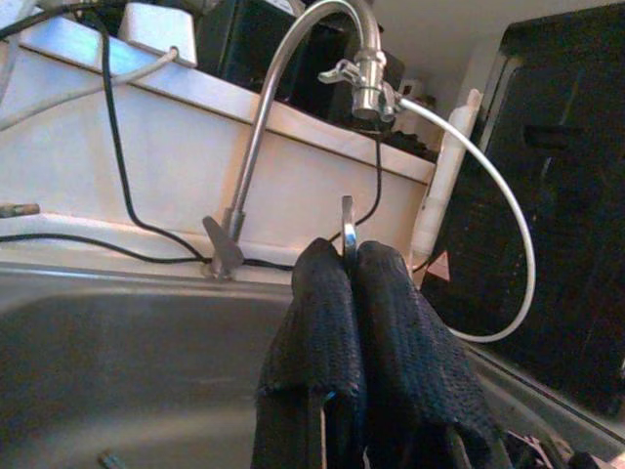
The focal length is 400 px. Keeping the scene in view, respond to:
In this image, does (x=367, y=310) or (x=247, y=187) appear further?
(x=247, y=187)

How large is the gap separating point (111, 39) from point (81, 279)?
9.60 inches

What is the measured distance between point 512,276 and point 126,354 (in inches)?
18.45

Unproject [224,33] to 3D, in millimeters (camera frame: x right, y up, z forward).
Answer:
(-139, 304, 585)

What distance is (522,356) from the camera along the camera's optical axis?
1.591ft

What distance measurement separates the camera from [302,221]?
24.23 inches

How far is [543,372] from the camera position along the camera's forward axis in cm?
46.6

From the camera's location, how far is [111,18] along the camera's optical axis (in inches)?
16.03

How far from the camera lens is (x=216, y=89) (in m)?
0.471

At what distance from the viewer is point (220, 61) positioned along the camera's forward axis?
58.4 cm

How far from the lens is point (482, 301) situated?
53.0cm

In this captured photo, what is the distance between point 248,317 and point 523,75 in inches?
19.20

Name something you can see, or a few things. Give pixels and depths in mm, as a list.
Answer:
- curved tap [260,119]: 469 mm

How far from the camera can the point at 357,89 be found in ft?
1.085

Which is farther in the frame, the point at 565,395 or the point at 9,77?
the point at 565,395

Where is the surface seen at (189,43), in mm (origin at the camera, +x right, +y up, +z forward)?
(-137, 208, 421)

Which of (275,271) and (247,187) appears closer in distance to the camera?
(247,187)
